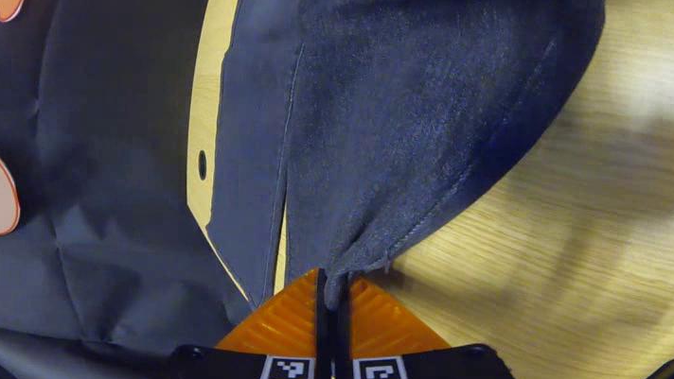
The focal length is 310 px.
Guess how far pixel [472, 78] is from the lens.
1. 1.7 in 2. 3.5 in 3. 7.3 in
2.
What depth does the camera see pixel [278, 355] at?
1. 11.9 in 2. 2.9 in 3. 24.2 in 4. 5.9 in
2.
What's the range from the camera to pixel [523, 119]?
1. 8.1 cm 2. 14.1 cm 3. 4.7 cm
1.
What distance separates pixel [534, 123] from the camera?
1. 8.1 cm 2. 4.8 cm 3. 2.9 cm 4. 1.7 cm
1.
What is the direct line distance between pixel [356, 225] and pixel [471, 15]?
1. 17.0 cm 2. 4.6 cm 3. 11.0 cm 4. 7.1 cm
3.
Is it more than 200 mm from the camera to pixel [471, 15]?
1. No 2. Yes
1.
